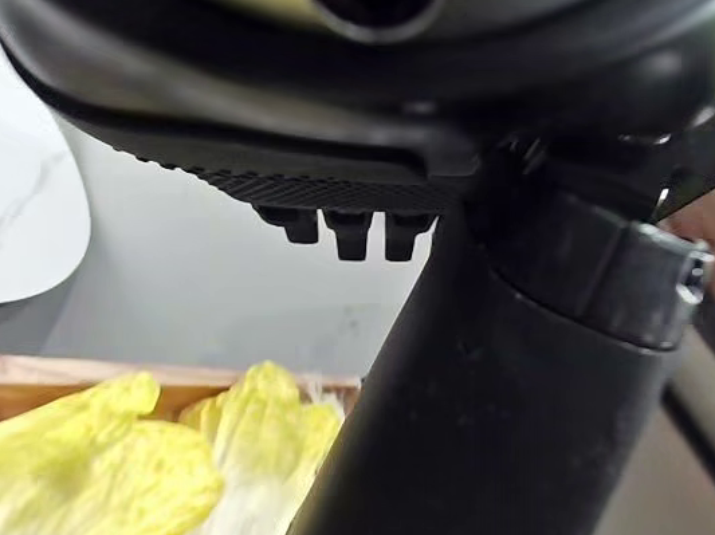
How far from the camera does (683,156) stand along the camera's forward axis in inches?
2.25

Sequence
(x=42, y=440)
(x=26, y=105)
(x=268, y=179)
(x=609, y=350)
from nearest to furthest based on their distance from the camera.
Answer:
(x=609, y=350), (x=268, y=179), (x=42, y=440), (x=26, y=105)

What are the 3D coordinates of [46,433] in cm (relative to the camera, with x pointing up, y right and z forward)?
(-7.2, -13.4, 18.1)

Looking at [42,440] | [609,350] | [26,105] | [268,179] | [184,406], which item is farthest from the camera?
[26,105]

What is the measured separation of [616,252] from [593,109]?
0.017m

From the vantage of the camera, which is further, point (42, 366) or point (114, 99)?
point (42, 366)

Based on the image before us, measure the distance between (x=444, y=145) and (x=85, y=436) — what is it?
208mm

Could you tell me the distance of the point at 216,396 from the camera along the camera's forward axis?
0.332 m

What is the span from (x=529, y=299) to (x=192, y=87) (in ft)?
0.155

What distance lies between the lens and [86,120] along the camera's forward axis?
0.059 m

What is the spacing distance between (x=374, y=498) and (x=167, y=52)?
5.9cm

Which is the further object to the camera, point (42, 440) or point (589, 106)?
point (42, 440)

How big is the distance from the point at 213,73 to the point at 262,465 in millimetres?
292

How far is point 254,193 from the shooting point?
0.277 feet

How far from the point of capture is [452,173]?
0.198 ft

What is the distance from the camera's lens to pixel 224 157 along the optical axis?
6.6 cm

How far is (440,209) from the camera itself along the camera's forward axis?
0.275ft

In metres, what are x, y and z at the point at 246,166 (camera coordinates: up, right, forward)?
(0.016, -0.018, 0.069)

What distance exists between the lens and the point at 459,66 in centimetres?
4.6

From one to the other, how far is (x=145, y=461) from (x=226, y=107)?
198mm

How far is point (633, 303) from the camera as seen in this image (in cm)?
4.4

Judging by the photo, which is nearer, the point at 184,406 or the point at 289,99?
the point at 289,99

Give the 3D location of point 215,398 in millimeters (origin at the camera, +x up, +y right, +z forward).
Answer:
(-107, -114, 329)
